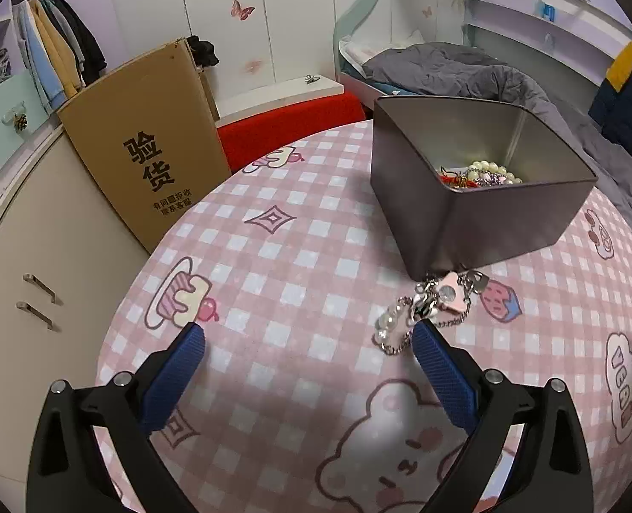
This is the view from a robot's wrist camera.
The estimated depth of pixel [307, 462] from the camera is 3.6 in.
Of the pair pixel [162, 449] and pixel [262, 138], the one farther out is pixel [262, 138].
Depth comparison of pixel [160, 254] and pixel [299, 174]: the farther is pixel [299, 174].
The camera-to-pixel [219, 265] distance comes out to 6.2 in.
